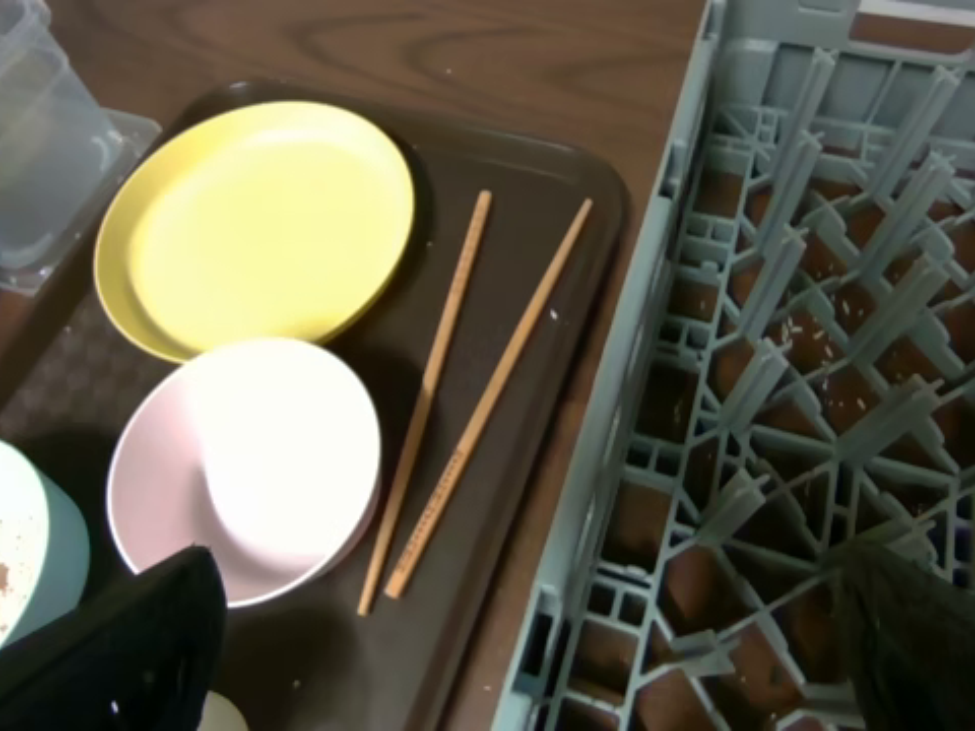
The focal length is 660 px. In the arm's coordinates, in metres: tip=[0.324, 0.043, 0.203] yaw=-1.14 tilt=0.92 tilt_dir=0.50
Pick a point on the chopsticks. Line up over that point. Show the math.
Chopsticks: pixel (490, 399)
Where the gripper would land: (550, 663)
Offset right in the picture ~ -0.031 m
Offset up in the picture ~ 0.127 m
Picture right, in the arm's axes = (cos(yaw), sin(yaw)) = (cos(-1.14), sin(-1.14)) = (0.418, -0.909)
Picture up, in the arm's axes = (-sin(yaw), cos(yaw)) = (0.909, 0.418)
Move = offset right * picture right + offset up * picture up = -0.031 * (0.418, -0.909) + 0.127 * (0.909, 0.418) = (0.102, 0.081) m
Goal = tip + move = (0.324, 0.043) + (0.102, 0.081) = (0.426, 0.124) m
Distance to move = sqrt(0.102**2 + 0.081**2) = 0.130 m
Lined up already (within 0.02 m)? 0.130 >= 0.02, so no
